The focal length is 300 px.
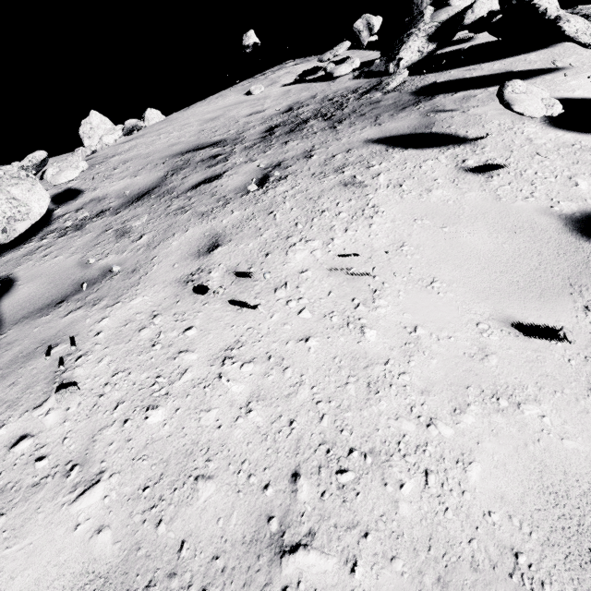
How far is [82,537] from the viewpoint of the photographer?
1138 millimetres

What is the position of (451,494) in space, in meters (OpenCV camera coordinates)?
(0.59, 0.75, 1.12)

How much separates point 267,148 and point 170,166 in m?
1.79

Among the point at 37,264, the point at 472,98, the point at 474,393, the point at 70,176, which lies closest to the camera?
the point at 474,393

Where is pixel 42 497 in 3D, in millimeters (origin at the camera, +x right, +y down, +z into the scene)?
(-1078, 861, 1261)

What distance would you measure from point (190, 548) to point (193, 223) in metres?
2.72

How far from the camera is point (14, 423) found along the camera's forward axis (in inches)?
61.7

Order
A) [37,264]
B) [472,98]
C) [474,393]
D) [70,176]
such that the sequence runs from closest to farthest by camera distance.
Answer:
[474,393]
[37,264]
[70,176]
[472,98]

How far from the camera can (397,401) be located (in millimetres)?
1417

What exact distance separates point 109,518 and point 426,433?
1.35m

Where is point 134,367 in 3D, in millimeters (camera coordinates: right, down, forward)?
(-947, 426, 1737)

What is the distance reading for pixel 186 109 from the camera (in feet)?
34.7

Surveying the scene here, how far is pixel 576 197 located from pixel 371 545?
2941 mm

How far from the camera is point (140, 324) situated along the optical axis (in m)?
2.01

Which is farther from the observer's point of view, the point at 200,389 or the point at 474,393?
the point at 200,389

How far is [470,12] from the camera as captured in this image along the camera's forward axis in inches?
234

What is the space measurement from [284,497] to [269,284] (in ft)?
4.40

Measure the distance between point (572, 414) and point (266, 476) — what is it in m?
1.35

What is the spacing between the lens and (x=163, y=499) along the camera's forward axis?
47.6 inches

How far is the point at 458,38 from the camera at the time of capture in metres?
8.34

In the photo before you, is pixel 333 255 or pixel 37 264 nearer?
pixel 333 255

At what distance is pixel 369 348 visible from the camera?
1.67 m

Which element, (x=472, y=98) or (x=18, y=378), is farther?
(x=472, y=98)
